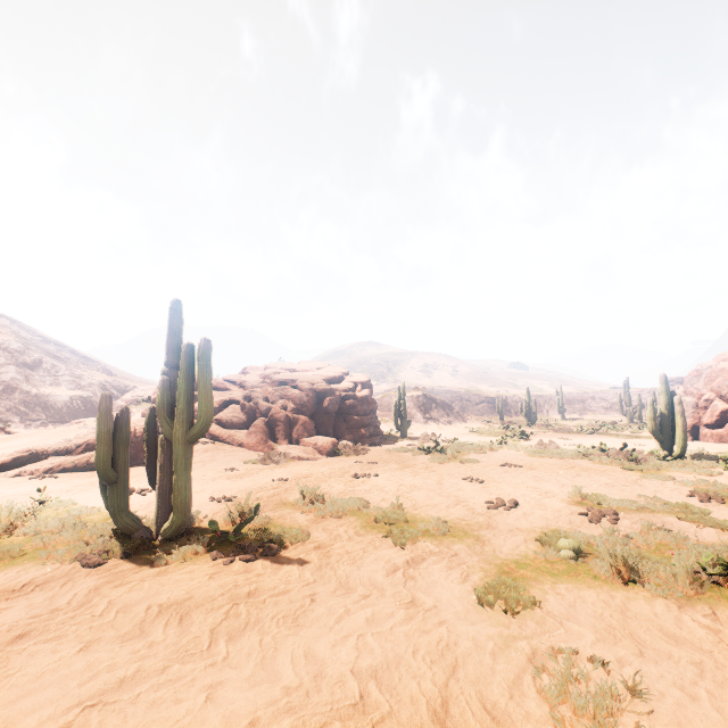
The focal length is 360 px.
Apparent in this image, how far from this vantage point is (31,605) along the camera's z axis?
12.5 ft

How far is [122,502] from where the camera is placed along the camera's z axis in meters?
5.48

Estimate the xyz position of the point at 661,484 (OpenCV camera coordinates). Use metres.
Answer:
(7.35, 2.96, 8.99)

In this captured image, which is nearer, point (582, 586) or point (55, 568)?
point (582, 586)

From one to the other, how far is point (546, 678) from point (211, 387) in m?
5.08

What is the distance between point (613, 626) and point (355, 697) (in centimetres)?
247

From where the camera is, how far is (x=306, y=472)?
11.0m

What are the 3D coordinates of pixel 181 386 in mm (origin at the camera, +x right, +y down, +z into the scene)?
(-2813, 342, 5609)

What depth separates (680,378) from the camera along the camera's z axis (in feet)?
207

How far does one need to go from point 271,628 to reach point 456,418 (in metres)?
34.4

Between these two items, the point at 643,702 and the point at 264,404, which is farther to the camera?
the point at 264,404

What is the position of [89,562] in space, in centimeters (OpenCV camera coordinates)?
(-354, 256, 470)

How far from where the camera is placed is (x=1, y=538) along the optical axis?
5.77 m

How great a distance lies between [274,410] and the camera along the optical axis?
1694cm

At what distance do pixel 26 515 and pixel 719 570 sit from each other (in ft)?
33.8

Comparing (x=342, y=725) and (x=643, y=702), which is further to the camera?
(x=643, y=702)

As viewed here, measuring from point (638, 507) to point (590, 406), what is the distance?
59970 mm

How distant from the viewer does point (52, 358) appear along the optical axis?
148ft

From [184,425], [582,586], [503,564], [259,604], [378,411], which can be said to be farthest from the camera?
[378,411]

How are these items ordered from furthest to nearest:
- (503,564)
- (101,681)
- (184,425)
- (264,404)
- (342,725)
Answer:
(264,404) > (184,425) > (503,564) > (101,681) > (342,725)

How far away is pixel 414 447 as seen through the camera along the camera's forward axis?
16.4m

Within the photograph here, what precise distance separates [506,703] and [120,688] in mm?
2763

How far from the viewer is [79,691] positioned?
2617 millimetres
